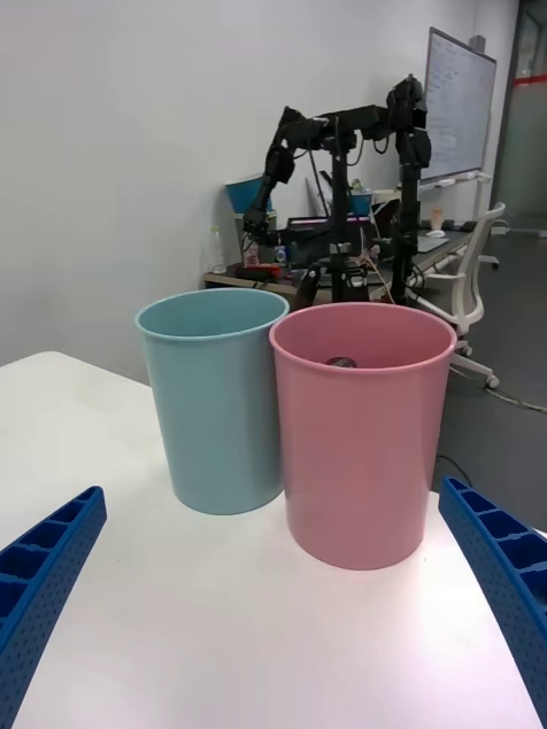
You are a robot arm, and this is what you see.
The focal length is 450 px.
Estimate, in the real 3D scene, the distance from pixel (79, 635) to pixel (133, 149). 5.2 ft
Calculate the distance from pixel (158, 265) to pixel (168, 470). 4.4 ft
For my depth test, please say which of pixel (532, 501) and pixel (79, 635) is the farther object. pixel (532, 501)
